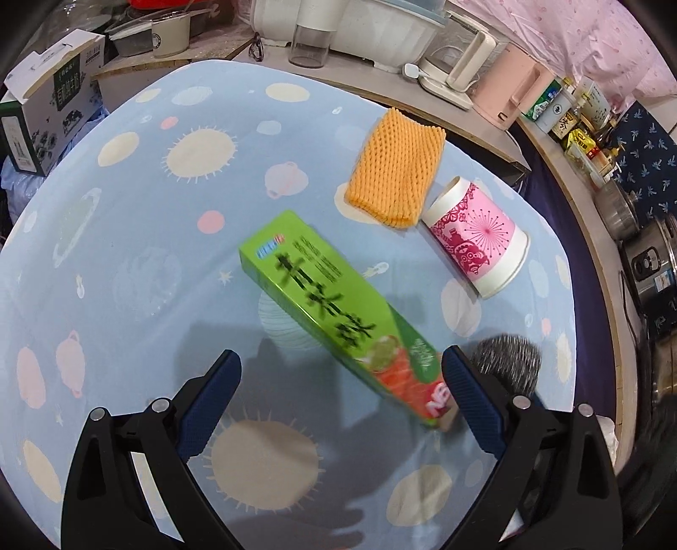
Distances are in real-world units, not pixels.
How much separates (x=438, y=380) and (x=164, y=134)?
0.977 ft

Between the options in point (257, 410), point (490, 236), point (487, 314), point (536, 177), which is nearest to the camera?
point (257, 410)

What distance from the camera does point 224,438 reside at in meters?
0.112

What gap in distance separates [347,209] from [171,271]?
13.3cm

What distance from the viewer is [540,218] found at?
31.3cm

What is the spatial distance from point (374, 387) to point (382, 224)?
0.120m

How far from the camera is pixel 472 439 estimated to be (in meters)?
0.151

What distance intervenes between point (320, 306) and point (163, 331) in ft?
0.312

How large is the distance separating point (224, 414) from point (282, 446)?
36mm

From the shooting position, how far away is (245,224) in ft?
0.547

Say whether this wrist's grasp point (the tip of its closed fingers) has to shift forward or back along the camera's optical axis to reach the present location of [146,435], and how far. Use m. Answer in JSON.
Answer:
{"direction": "back", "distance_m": 0.082}

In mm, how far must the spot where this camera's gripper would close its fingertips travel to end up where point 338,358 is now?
23

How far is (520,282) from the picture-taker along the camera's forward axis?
0.227 metres

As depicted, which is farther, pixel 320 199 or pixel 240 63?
pixel 240 63

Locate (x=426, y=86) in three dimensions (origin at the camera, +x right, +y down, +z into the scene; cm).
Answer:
(19.0, -41.1, 43.9)

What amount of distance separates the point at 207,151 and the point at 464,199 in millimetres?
211

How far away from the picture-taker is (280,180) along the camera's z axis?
190 millimetres

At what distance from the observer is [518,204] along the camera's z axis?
0.966ft

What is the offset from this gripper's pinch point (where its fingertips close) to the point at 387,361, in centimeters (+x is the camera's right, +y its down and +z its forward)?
(2.6, 1.2, 0.3)

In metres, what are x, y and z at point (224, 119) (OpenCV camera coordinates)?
(-0.112, -0.150, 0.202)

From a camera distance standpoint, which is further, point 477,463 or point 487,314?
point 487,314

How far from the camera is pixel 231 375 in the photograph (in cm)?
9.7

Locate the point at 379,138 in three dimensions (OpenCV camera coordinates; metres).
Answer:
(0.037, -0.124, 0.214)

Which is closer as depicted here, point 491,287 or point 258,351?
point 258,351

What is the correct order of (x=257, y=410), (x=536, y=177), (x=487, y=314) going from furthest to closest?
(x=536, y=177) → (x=487, y=314) → (x=257, y=410)

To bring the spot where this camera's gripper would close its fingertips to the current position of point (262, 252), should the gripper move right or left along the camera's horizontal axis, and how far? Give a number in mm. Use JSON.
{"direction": "left", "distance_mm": 41}

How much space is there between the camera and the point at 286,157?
20.1 centimetres
